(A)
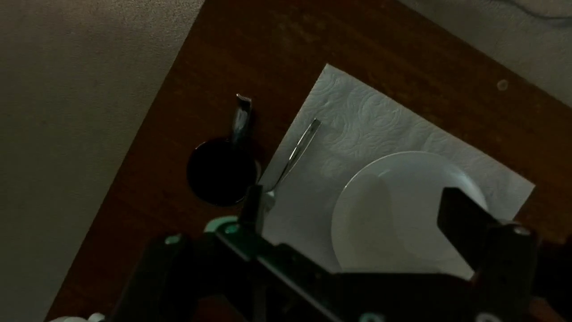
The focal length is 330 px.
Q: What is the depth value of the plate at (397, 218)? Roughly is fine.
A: Estimated at 48 cm.
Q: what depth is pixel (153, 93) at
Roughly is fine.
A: 127 cm, roughly.
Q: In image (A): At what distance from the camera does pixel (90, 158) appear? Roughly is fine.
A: That's 131 cm.
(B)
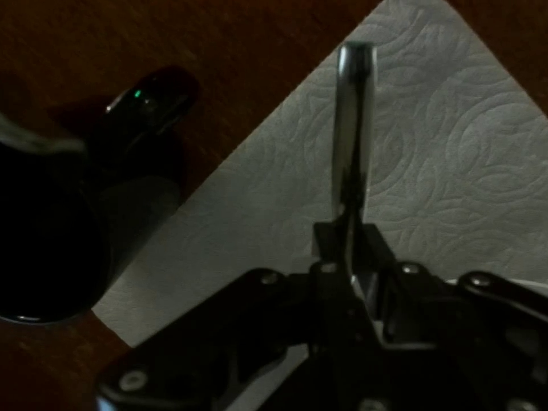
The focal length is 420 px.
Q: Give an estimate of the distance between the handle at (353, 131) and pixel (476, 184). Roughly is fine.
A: 11 cm or so.
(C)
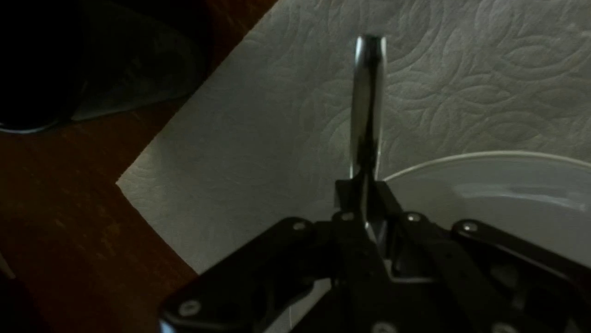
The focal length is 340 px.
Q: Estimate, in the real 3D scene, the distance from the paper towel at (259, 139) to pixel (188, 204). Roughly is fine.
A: Straight line: 7 cm.
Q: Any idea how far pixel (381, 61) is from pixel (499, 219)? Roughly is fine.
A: roughly 10 cm
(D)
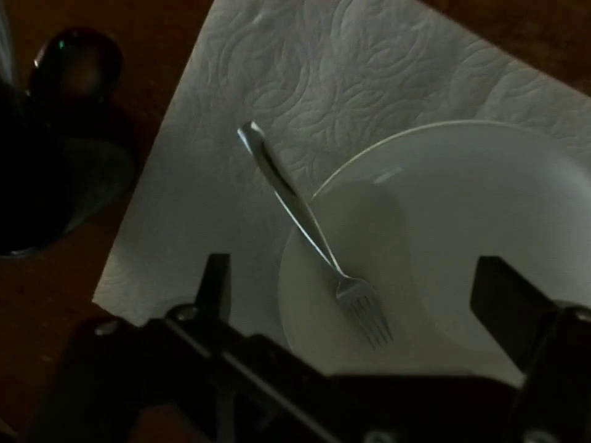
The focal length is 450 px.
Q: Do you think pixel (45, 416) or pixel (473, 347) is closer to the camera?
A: I'd say pixel (45, 416).
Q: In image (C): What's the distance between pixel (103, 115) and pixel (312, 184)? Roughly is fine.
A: 12 cm
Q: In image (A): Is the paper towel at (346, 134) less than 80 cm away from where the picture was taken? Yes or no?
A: yes
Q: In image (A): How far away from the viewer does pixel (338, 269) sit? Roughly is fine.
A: Roughly 50 cm.
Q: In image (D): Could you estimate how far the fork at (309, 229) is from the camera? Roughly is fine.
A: About 30 cm from the camera.
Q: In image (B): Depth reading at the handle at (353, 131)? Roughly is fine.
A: That's 15 cm.
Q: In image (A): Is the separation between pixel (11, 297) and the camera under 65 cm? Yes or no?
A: no
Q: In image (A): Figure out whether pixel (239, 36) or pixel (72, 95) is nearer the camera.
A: The closer one is pixel (239, 36).
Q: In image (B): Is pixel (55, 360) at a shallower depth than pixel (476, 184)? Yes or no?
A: no
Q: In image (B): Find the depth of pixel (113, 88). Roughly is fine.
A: I'd estimate 23 cm.
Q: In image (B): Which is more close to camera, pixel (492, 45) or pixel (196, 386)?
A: Pixel (196, 386) is closer.
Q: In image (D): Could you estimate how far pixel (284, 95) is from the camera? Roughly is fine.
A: I'd estimate 29 cm.
